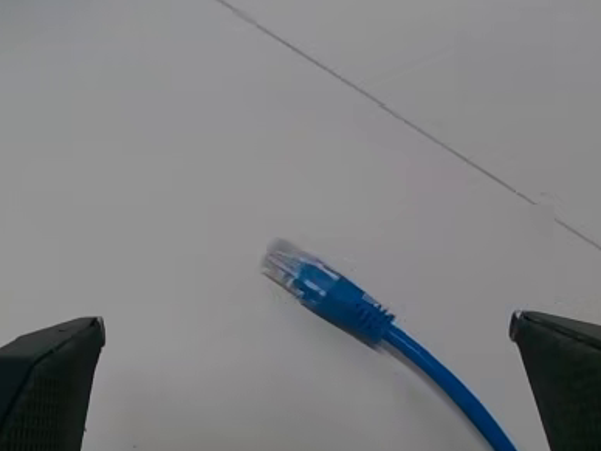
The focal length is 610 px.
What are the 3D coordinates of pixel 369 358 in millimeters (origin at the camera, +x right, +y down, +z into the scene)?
(20, 40, 181)

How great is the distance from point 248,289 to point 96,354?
9.1cm

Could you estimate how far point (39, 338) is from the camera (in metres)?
0.082

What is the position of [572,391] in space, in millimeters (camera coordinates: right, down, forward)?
(37, 23, 85)

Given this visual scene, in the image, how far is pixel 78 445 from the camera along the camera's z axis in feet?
0.272

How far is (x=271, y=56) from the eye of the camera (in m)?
0.252

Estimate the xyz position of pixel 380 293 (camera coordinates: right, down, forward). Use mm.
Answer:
(25, 22, 197)

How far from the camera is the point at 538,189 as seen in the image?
9.71 inches

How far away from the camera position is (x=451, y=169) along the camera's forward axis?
241 millimetres

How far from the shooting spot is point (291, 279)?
0.188 meters

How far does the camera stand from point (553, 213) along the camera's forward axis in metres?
0.241

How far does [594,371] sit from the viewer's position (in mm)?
80

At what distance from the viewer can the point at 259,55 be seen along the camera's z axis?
0.250 m
